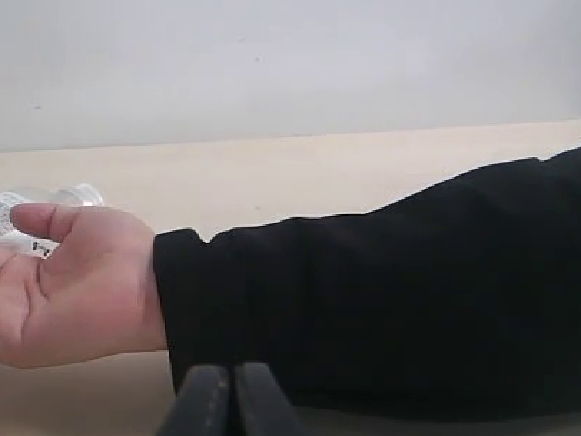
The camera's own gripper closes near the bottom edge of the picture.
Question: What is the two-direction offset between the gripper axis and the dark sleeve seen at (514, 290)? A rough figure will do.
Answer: right: 122 mm / down: 57 mm

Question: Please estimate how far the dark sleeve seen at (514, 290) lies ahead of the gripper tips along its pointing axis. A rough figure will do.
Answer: 165 mm

